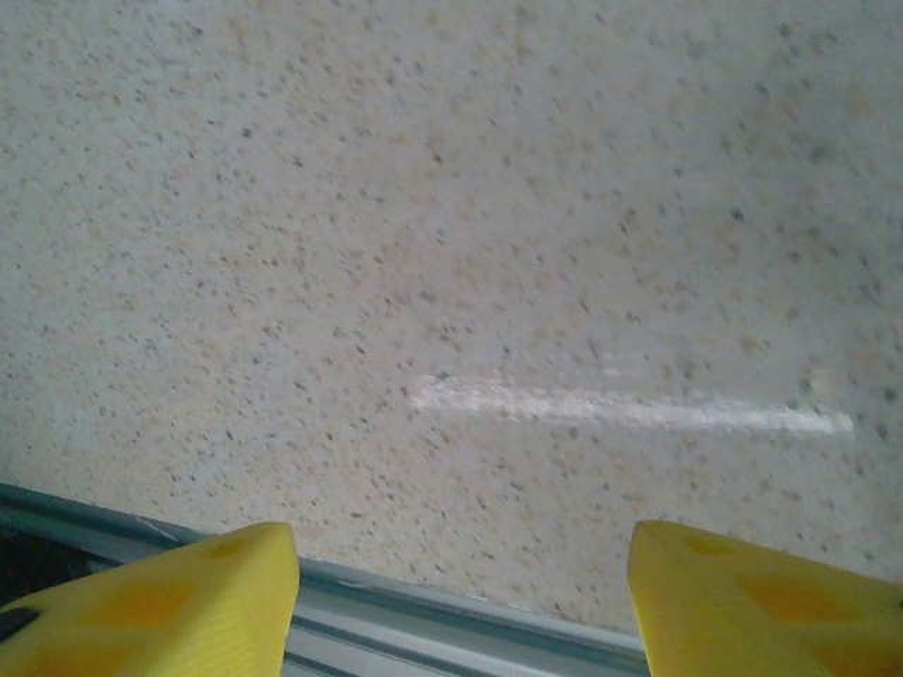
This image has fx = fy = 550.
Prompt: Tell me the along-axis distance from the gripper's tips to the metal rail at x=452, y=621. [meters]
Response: 0.090

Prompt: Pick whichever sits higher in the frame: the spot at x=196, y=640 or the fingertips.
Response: the fingertips

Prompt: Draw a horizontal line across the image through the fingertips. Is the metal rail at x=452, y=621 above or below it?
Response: below

